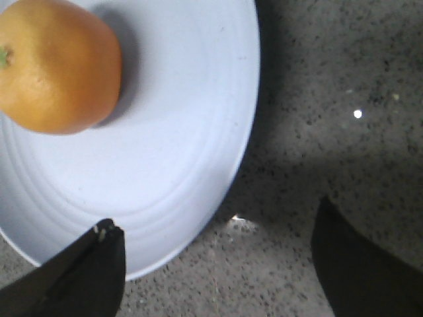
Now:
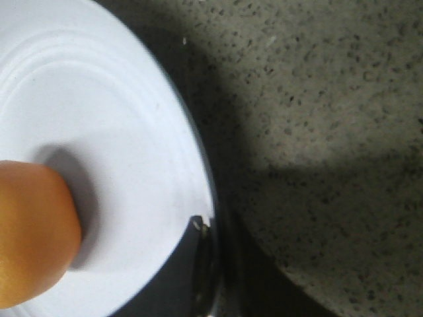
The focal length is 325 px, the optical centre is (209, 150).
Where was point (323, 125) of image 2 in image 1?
[316, 62]
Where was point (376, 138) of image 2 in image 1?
[354, 73]
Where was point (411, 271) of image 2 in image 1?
[367, 173]
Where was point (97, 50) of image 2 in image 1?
out of view
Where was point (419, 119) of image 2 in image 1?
[386, 60]
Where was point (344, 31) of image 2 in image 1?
out of view
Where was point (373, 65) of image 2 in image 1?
[358, 18]
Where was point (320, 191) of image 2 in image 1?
[307, 114]
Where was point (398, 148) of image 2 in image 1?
[369, 82]
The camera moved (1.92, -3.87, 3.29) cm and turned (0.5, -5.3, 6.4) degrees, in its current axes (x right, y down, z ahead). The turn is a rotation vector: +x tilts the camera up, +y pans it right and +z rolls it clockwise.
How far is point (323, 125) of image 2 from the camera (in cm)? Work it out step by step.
Match in image 1: (316, 62)
Lens distortion: small
With the camera's turn undone = (316, 62) rotated by (-0.5, 5.3, -6.4) degrees = (339, 49)
Parallax in y = 49 - 125 = -76 px
Pixels from centre = 49 - 150 = -101 px
Depth = (focal length * move down - pixels from centre * move ahead) / parallax = (325 * (-3.87) - (-101) * 3.29) / (-76) = (-1257.75 - (-332.29)) / (-76) = -925.46 / (-76) = 12.2 cm
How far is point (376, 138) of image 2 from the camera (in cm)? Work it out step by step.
Match in image 1: (354, 73)
Lens distortion: small
With the camera's turn undone = (354, 73) rotated by (-0.5, 5.3, -6.4) degrees = (381, 54)
Parallax in y = 54 - 138 = -84 px
Pixels from centre = 54 - 150 = -96 px
Depth = (focal length * move down - pixels from centre * move ahead) / parallax = (325 * (-3.87) - (-96) * 3.29) / (-84) = (-1257.75 - (-315.84)) / (-84) = -941.91 / (-84) = 11.2 cm
